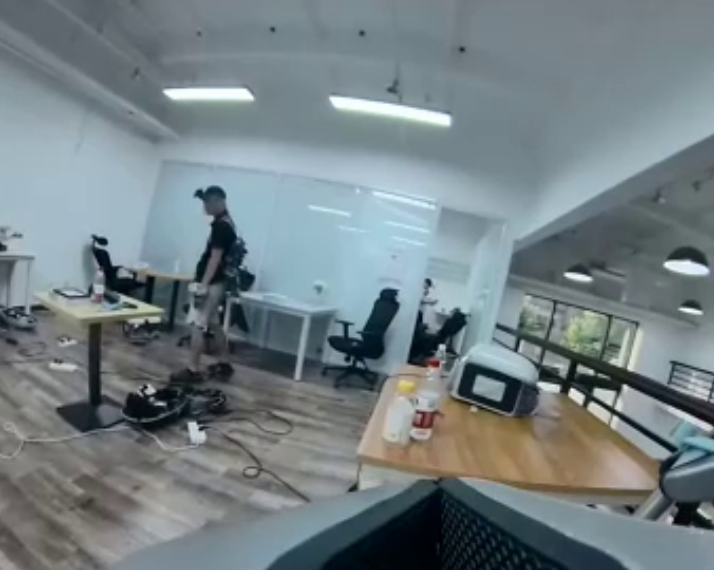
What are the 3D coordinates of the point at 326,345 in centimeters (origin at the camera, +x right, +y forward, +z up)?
(-41.1, 418.7, -77.6)

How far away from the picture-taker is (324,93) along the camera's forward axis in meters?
4.240

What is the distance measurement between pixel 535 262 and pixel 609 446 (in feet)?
18.972

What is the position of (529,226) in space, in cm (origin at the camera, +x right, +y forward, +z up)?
(201.7, 344.0, 74.4)

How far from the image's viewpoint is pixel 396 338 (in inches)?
160.98

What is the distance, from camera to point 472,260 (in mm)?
4902

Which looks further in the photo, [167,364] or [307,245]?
[307,245]

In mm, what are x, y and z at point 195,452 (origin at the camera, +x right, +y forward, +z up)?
(-1002, 1740, -955)

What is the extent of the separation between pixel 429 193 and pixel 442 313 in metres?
2.008

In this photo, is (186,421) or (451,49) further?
(451,49)

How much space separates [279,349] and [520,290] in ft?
16.118

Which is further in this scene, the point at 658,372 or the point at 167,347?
the point at 658,372

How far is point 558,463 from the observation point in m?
0.704

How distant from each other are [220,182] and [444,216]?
131.79 inches

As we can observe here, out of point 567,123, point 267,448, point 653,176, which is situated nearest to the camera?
point 653,176

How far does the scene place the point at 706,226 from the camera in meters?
3.198

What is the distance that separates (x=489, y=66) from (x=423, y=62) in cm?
73.9

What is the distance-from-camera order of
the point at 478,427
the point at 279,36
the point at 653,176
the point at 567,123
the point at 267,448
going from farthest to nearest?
the point at 279,36
the point at 567,123
the point at 267,448
the point at 653,176
the point at 478,427

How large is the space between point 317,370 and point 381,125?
3337 mm

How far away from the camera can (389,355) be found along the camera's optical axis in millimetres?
4092

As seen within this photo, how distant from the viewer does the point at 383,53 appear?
10.611ft

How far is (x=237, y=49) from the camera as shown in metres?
3.594

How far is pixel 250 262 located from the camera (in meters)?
4.476
